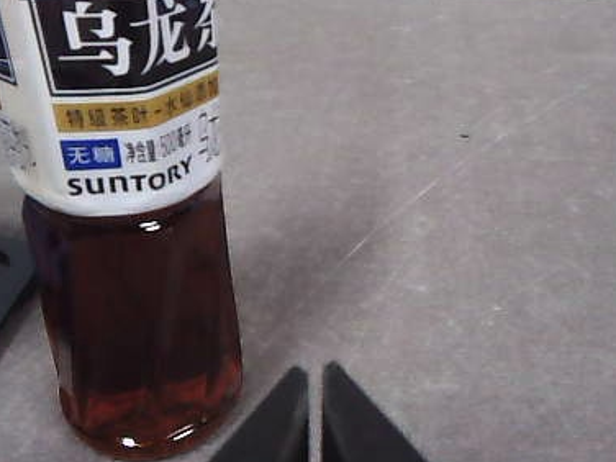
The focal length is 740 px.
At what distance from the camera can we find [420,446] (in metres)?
0.25

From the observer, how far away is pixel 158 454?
0.804 feet

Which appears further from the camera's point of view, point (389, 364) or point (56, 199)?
point (389, 364)

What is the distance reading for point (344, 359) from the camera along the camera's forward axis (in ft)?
0.94

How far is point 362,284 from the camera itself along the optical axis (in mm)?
323

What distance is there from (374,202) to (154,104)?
212 millimetres

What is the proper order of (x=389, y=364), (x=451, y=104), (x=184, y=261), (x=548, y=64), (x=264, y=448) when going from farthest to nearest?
(x=548, y=64) → (x=451, y=104) → (x=389, y=364) → (x=184, y=261) → (x=264, y=448)

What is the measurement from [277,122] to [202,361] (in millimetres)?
241

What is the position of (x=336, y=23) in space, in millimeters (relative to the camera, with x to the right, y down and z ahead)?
(23, -167, 591)

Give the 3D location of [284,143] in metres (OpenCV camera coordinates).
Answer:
(-0.014, -0.051, 0.428)

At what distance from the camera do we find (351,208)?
1.217 ft

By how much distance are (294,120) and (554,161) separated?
0.15 metres

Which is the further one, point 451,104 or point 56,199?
point 451,104

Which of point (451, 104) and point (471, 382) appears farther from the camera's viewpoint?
point (451, 104)

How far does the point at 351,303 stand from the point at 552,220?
0.395ft

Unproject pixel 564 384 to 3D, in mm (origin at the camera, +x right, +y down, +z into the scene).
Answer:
(95, 57, 276)

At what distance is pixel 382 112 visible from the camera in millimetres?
461

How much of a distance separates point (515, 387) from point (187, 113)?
0.16 m

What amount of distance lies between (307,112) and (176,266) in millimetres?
269

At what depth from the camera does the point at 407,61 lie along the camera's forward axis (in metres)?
0.53

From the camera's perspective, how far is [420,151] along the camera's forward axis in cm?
42.0

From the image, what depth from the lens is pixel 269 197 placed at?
0.38 metres

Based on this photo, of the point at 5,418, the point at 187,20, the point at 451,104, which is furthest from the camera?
the point at 451,104
